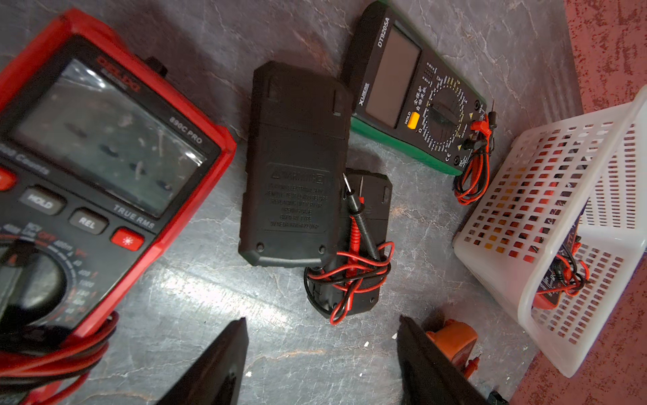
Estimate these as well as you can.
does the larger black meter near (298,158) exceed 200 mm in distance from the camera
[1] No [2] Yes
1
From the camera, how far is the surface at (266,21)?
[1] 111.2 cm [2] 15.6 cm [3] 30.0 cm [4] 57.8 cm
2
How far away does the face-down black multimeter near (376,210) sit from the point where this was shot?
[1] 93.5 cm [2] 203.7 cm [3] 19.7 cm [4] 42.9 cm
3
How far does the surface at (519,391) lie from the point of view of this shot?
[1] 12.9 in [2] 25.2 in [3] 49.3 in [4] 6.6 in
2
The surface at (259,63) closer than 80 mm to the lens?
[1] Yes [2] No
2
